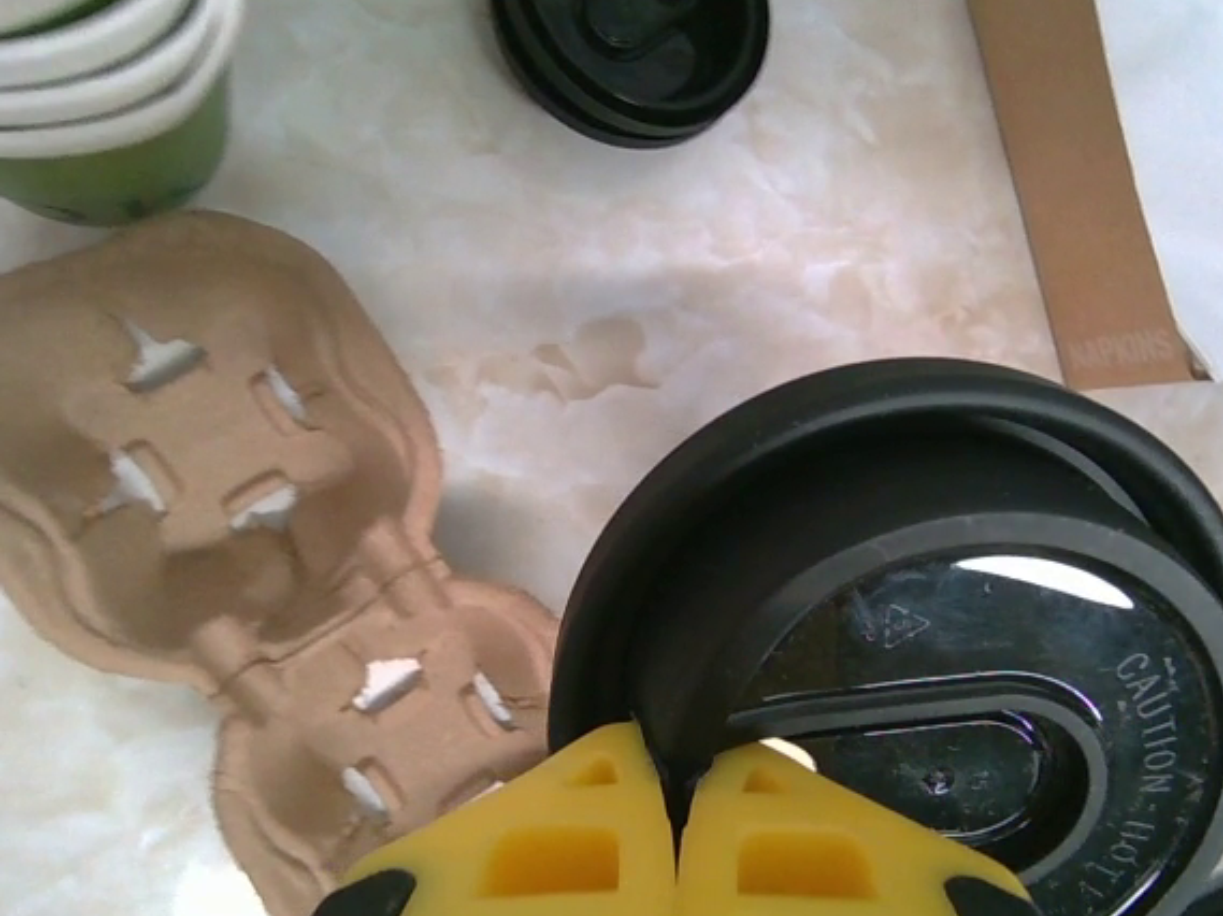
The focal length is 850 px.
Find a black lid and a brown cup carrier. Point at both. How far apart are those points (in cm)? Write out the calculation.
Black lid: at (637, 48), depth ≈ 27.5 cm
Brown cup carrier: at (222, 450), depth ≈ 24.4 cm
Difference across the image ≈ 17.8 cm
Depth difference = 27.5 - 24.4 = 3.1 cm
Straight-line distance = √(difference across the image² + depth difference²) = √(17.8² + 3.1²) = 18.1 cm
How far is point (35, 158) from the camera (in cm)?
14.9
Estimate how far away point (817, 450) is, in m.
0.092
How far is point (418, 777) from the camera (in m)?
0.266
